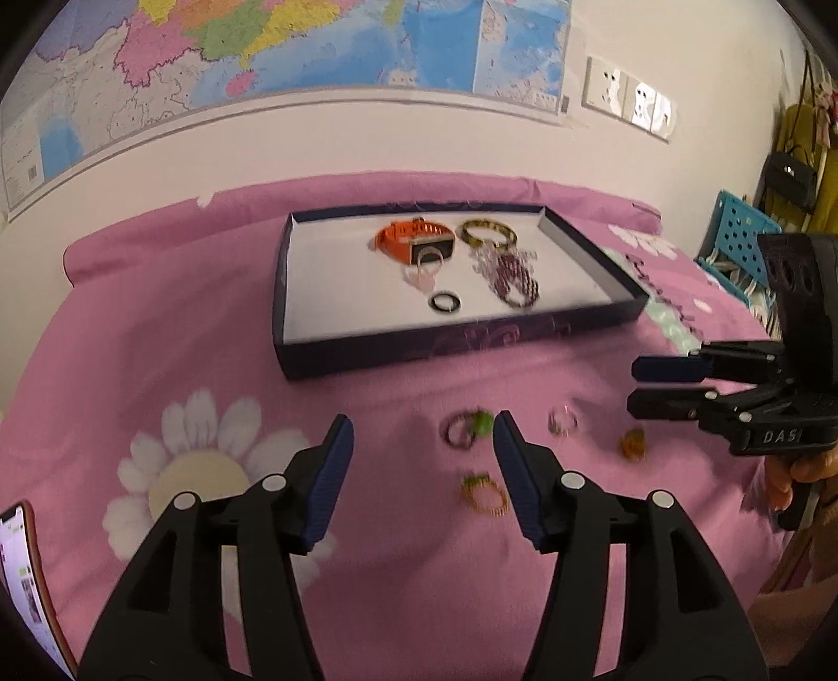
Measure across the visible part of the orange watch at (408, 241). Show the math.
Real size ≈ 7.3 cm
Endpoints: (375, 247), (454, 235)
Apparent size = √((454 - 375)² + (247 - 235)²) = 80 px
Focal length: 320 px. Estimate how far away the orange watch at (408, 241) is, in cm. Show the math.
Depth = focal length · real size / apparent size = 320 · 7.3 / 80 = 29.2 cm
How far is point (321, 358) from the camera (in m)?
0.171
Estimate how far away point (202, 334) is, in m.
0.193
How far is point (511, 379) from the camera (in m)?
0.195
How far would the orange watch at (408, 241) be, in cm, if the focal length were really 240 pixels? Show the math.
Depth = focal length · real size / apparent size = 240 · 7.3 / 80 = 21.9 cm
